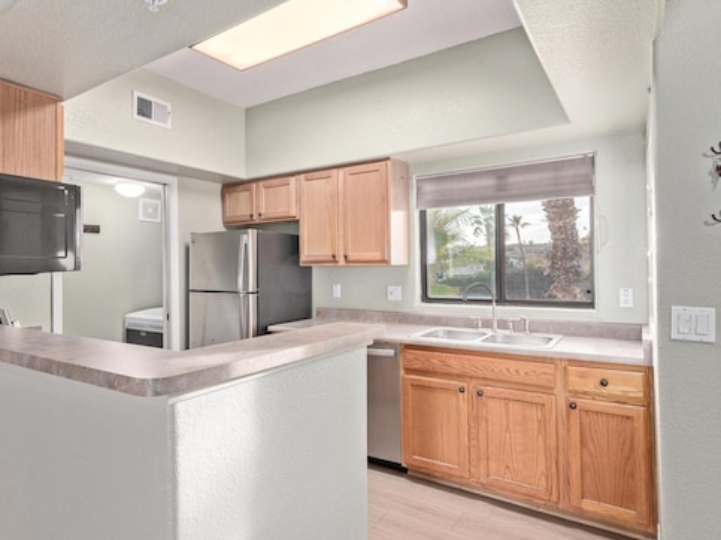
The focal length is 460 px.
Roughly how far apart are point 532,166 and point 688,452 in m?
1.95

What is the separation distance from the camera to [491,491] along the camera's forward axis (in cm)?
272

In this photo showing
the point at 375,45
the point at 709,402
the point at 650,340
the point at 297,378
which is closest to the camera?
the point at 297,378

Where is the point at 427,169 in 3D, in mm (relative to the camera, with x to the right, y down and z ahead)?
(493, -751, 3473)

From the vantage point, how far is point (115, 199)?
3.88 metres

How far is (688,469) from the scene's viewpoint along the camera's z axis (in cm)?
168

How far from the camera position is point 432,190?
3.48 metres

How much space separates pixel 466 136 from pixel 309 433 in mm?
2214

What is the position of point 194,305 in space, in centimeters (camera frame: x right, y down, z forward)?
(-135, 28, 370)

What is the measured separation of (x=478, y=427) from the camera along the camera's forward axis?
9.06 ft

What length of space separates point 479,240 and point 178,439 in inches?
110

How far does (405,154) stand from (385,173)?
19 cm

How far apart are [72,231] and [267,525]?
175 centimetres

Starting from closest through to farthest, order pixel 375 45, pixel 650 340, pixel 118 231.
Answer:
1. pixel 650 340
2. pixel 375 45
3. pixel 118 231

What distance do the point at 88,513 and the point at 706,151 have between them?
2.14 metres

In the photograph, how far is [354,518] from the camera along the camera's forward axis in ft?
4.97

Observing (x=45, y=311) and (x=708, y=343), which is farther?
(x=45, y=311)

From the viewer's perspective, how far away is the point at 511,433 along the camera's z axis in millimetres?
2663

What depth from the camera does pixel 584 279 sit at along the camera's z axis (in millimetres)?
3012

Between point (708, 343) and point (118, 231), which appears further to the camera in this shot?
point (118, 231)

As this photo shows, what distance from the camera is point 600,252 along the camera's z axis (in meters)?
2.91

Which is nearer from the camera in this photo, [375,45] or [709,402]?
[709,402]

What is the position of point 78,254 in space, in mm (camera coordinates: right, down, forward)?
(-1391, -78, 2211)
